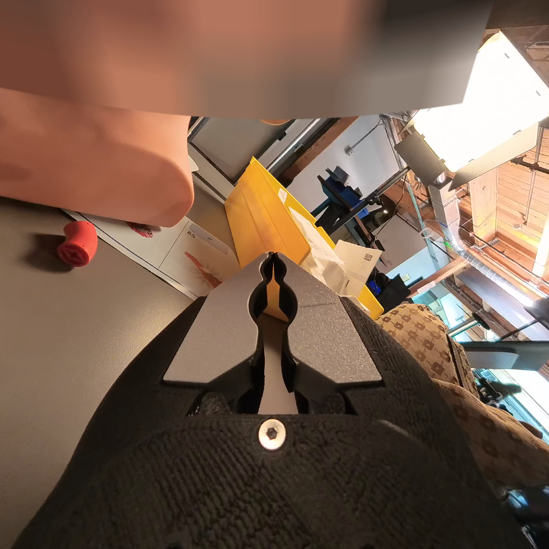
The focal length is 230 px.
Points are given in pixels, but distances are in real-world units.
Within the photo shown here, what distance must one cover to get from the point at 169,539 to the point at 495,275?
6.27 meters

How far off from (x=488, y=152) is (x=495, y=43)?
0.23 meters

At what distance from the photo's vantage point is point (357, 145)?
4.89m

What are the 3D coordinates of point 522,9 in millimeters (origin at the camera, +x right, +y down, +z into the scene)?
(1914, -2044, 1777)

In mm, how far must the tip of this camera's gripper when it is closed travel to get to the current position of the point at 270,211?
172

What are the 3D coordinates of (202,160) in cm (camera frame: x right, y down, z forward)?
(-16.7, -26.6, 53.6)

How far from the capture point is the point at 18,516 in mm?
72

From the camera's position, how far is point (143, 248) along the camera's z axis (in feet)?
0.63

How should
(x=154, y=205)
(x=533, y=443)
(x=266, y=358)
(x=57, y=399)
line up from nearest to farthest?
(x=57, y=399)
(x=154, y=205)
(x=266, y=358)
(x=533, y=443)

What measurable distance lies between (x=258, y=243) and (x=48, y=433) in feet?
0.81

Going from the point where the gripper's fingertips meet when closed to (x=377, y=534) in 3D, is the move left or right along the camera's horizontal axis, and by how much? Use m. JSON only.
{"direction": "right", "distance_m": 0.017}

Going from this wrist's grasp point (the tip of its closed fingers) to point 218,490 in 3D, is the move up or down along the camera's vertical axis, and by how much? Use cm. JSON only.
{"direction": "down", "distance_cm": 5.3}

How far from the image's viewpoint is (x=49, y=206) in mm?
148

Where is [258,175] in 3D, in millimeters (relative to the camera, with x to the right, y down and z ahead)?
(-27, -162, 376)

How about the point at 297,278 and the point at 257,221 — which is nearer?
the point at 297,278

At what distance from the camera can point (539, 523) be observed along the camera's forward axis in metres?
1.33

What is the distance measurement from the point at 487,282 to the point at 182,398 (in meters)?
6.78

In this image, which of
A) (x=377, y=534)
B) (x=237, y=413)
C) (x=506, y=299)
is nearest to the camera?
(x=377, y=534)

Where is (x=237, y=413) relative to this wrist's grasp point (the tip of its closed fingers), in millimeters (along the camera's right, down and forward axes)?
(-26, 111, 9)

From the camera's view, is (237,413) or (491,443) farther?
(491,443)

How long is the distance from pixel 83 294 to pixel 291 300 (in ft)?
0.39

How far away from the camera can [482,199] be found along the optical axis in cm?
428.1

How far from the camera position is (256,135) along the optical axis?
3.77 m

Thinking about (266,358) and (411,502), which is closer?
(411,502)

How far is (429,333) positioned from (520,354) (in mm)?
486

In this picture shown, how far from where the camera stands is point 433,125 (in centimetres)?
68.8

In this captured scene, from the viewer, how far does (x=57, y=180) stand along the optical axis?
5.15 inches
